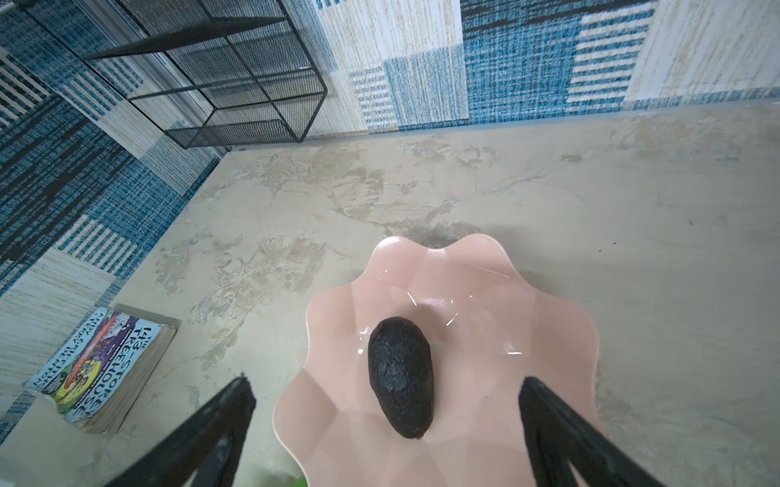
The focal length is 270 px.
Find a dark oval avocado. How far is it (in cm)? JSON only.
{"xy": [399, 349], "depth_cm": 22.9}
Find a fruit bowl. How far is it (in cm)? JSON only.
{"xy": [502, 332], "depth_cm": 24.2}
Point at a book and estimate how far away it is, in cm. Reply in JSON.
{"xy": [93, 378], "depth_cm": 37.8}
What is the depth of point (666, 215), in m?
0.28
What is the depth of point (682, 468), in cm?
18.8
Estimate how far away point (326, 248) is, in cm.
40.5
